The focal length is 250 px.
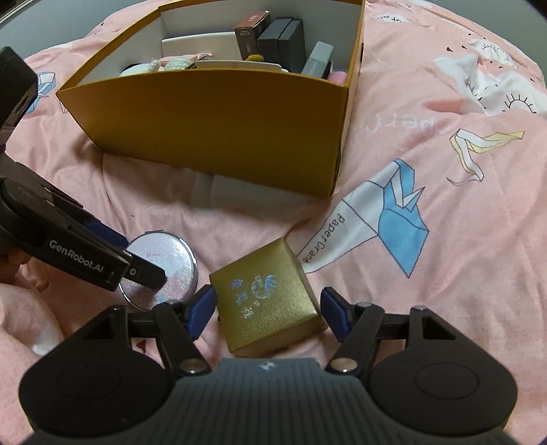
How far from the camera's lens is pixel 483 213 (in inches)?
4.99

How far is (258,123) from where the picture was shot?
0.142 metres

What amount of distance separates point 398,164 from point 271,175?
103mm

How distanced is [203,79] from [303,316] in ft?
0.458

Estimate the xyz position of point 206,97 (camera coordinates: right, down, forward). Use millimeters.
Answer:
(-33, -77, 134)

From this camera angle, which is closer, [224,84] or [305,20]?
[224,84]

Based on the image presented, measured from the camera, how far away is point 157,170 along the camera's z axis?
8.81 inches

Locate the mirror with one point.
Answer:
(174, 253)

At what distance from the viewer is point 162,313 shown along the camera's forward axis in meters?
0.083

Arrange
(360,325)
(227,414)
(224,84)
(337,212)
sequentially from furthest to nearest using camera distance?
1. (337,212)
2. (224,84)
3. (360,325)
4. (227,414)

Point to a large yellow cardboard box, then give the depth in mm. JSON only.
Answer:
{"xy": [222, 130], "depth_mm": 159}

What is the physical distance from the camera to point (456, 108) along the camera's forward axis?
18.4 centimetres

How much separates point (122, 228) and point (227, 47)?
0.797 ft

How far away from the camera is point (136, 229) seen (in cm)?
20.0

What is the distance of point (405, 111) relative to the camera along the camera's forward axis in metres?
0.191

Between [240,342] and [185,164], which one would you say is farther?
[185,164]

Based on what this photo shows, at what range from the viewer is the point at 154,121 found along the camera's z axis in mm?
169

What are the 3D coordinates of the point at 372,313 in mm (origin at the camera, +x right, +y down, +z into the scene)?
(40, 31, 84)

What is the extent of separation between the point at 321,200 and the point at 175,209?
119 mm

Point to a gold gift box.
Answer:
[260, 274]
